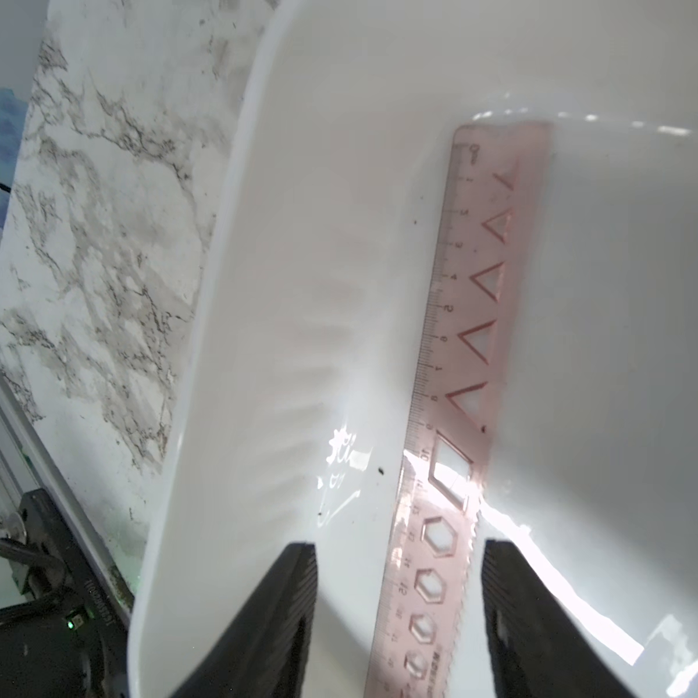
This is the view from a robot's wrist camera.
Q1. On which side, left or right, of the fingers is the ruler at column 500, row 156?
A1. Right.

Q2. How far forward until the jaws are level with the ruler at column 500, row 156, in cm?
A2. Around 6.9cm.

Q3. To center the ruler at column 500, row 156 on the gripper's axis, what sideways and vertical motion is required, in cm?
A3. Right by 3.3cm; up by 8.3cm.

